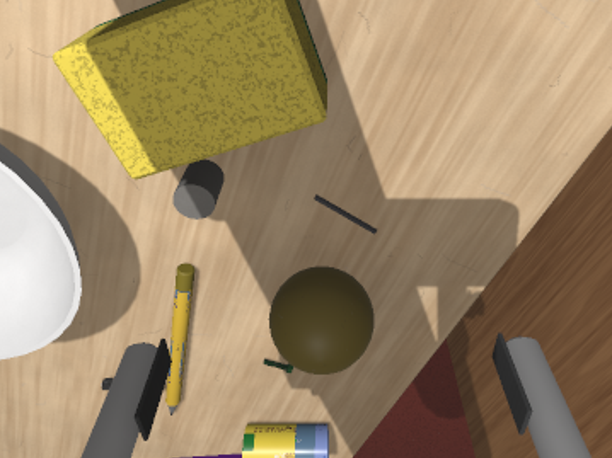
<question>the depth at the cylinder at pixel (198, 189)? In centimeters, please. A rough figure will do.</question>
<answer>22 centimeters</answer>
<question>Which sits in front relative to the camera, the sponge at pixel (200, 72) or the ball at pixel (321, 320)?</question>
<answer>the sponge</answer>
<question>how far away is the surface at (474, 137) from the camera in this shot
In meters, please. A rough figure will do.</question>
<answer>0.22 meters</answer>
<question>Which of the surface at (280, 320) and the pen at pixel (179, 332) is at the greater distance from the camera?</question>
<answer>the pen at pixel (179, 332)</answer>
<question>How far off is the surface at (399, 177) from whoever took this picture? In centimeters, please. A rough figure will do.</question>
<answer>24 centimeters</answer>
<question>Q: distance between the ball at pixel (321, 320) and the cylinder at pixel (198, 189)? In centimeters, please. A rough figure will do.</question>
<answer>9 centimeters</answer>
